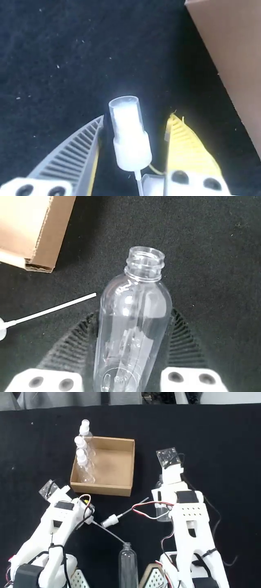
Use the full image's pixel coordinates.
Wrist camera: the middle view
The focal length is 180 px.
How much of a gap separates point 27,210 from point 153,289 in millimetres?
149

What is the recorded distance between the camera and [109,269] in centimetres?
18.1

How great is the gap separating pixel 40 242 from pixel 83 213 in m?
0.066

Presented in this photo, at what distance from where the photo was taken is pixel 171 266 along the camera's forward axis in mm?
183

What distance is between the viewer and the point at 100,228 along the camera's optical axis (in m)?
0.179

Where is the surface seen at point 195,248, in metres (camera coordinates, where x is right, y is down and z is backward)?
(0.066, -0.043, -0.182)

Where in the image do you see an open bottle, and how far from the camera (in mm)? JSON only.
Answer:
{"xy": [133, 330], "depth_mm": 121}

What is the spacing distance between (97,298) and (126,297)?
0.228 ft

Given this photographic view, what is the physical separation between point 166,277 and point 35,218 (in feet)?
0.453

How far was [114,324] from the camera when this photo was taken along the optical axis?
0.400 feet

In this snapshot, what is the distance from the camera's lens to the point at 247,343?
188 millimetres

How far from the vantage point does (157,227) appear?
7.11 inches

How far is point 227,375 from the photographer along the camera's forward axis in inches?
7.44

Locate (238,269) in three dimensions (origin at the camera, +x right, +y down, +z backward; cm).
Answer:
(10.9, -2.2, -18.5)

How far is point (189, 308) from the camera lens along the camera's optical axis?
0.185 meters
